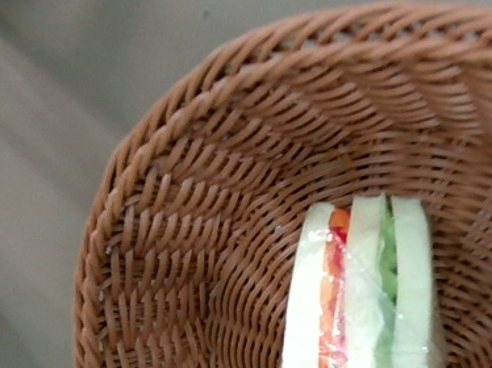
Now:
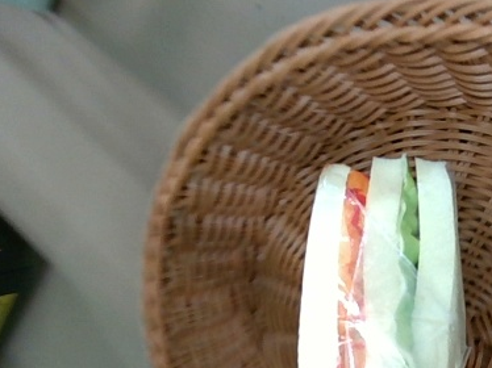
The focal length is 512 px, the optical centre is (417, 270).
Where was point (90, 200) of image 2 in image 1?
[24, 227]
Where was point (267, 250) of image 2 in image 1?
[221, 286]
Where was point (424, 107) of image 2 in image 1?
[392, 129]
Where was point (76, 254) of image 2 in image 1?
[11, 286]
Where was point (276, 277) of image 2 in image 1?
[232, 316]
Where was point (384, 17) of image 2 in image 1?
[342, 30]
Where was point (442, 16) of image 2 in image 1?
[408, 29]
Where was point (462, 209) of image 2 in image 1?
[437, 245]
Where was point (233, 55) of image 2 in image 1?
[179, 69]
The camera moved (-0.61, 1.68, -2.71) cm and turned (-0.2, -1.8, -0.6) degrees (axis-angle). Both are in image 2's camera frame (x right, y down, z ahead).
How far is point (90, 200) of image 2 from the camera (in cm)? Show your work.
In image 1: (24, 227)
Lens distortion: small
With the camera's turn undone = (24, 227) rotated by (0.2, 1.8, 0.6) degrees = (49, 222)
Shift in x = 49 - 90 = -41 px
Pixels from centre = 49 - 417 = -368 px
Depth = (focal length * move right - pixels from centre * move ahead) / shift = (512 * (-0.61) - (-368) * (-2.71)) / (-41) = (-312.32 - 997.28) / (-41) = -1309.6 / (-41) = 31.9 cm
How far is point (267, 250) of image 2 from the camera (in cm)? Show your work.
In image 1: (221, 286)
Lens distortion: small
With the camera's turn undone = (221, 286) rotated by (0.2, 1.8, 0.6) degrees = (239, 282)
Shift in y = 282 - 250 = 32 px
Pixels from centre = 282 - 270 = 12 px
Depth = (focal length * move down - pixels from centre * move ahead) / shift = (512 * 1.68 - 12 * (-2.71)) / 32 = (860.16 - (-32.52)) / 32 = 892.68 / 32 = 27.9 cm
